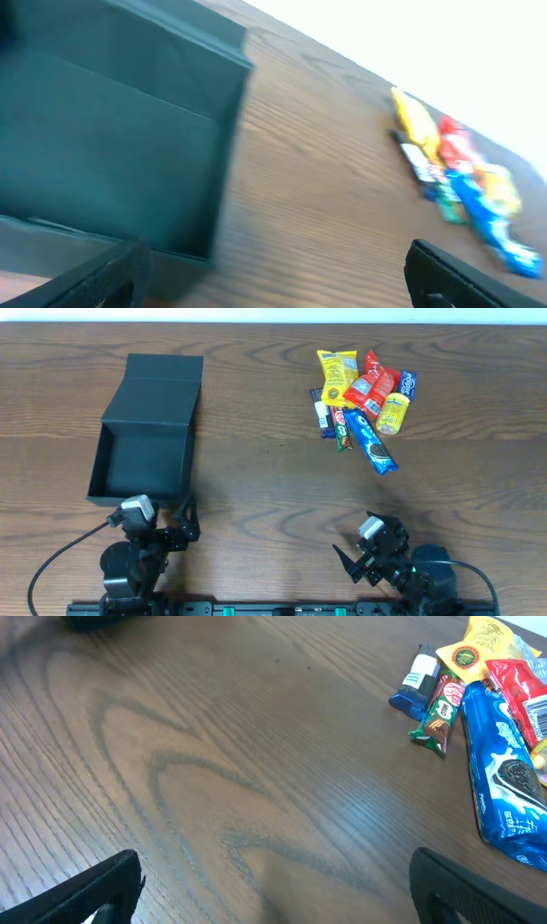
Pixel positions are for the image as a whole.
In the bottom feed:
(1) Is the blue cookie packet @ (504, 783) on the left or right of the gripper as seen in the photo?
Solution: right
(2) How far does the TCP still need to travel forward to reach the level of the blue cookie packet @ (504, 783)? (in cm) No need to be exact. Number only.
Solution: 12
